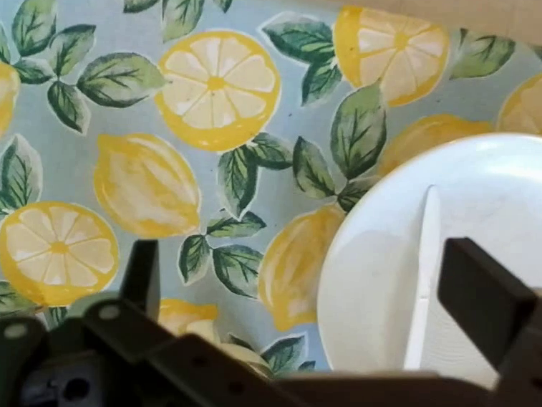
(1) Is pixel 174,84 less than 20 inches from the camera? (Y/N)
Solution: Y
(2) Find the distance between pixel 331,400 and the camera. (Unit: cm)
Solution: 9.2 centimeters
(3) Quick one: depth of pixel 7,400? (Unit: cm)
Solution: 8.4 centimeters
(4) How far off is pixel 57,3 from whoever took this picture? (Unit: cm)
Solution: 29.9 centimeters
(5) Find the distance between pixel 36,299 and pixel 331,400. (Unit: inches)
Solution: 12.0 inches
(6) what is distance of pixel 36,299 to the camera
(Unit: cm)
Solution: 34.4 centimeters
